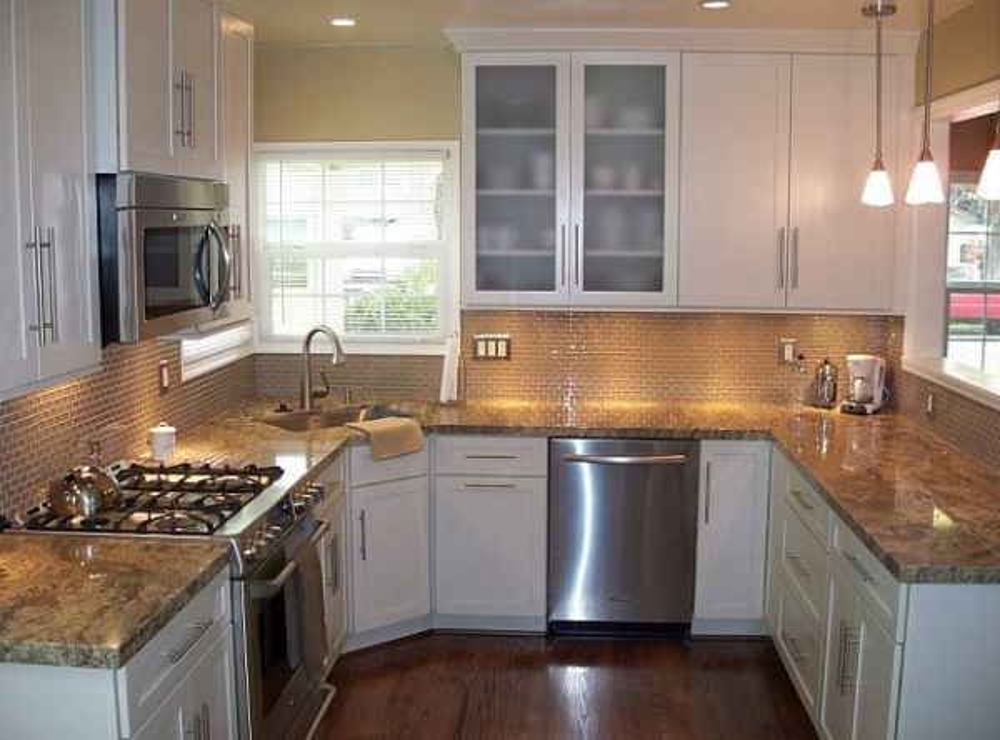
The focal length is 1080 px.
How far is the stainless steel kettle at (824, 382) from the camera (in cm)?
456.2
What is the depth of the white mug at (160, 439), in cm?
348.6
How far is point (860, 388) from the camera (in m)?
4.473
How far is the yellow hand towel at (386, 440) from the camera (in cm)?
399.8
